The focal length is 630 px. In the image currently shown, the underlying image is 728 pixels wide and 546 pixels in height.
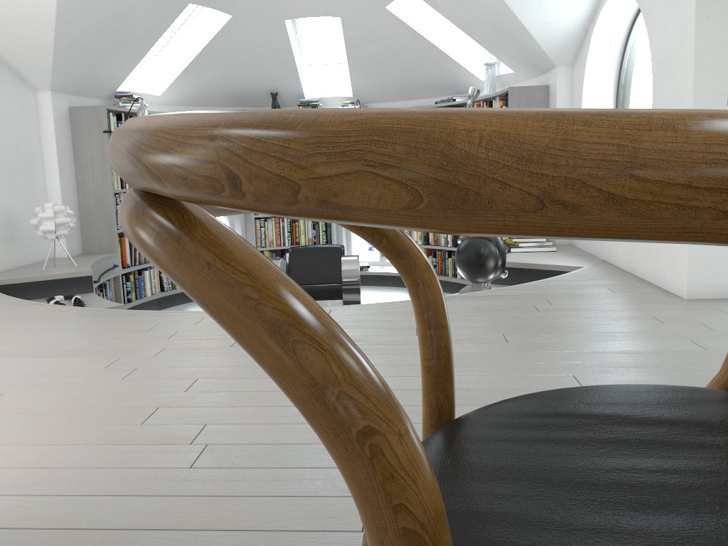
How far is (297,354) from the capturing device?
0.22m

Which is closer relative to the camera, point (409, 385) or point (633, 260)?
point (409, 385)

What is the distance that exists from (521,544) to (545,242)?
192 inches

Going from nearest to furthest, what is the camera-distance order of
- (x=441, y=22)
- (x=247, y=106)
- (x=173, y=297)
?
(x=441, y=22) → (x=173, y=297) → (x=247, y=106)

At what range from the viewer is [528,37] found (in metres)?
4.86

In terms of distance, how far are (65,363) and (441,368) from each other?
223 centimetres

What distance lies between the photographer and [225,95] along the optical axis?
723 centimetres

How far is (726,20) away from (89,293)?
4453 millimetres

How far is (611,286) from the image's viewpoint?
3526 millimetres

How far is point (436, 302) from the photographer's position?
1.90 ft

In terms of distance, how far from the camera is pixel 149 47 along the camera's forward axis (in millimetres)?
5919

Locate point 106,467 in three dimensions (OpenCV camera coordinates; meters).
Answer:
(-0.63, 0.52, 1.54)

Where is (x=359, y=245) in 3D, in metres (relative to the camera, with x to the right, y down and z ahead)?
(-0.22, -0.41, 30.45)

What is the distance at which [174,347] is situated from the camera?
2594 millimetres

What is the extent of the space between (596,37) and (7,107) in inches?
183

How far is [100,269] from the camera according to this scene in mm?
5534

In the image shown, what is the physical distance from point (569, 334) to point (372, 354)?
83cm

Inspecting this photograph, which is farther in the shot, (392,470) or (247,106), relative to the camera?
(247,106)

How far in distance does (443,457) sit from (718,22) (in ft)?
10.5

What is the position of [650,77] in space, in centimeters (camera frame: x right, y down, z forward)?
(1100, -680, 2422)

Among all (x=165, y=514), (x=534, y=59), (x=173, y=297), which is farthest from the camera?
(x=173, y=297)

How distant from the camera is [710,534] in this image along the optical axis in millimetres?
351

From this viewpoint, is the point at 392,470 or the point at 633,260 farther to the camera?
the point at 633,260
